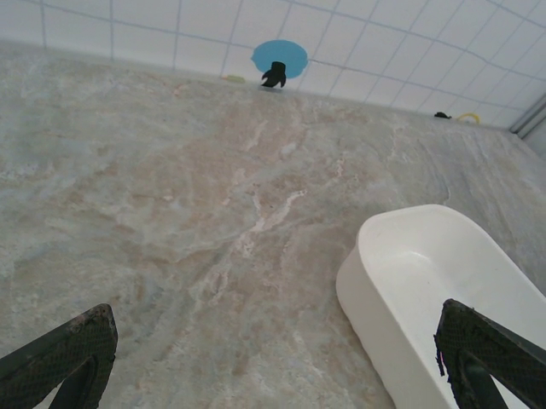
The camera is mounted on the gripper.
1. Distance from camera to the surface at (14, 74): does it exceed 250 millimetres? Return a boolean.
True
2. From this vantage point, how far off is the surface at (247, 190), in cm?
34.4 centimetres.
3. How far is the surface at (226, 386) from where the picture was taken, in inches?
8.7 inches.
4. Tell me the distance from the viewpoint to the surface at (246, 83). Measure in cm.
52.6 centimetres.
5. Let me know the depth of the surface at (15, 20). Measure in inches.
15.1 inches.
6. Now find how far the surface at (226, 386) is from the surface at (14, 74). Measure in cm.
36.9 centimetres.
